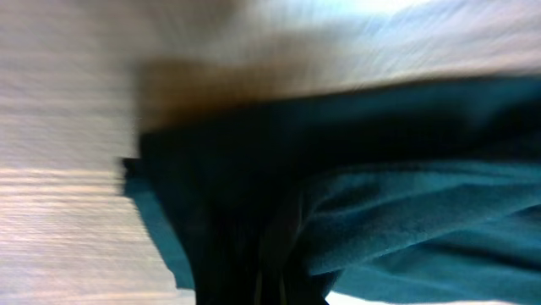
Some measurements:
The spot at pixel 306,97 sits 0.114 m from the camera.
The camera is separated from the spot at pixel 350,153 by 0.133 m.
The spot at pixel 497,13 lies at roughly 0.092 m from the camera.
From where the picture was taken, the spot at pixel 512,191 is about 0.144 m away.
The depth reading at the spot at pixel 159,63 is 0.104 m.
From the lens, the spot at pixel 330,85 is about 0.110 m away.
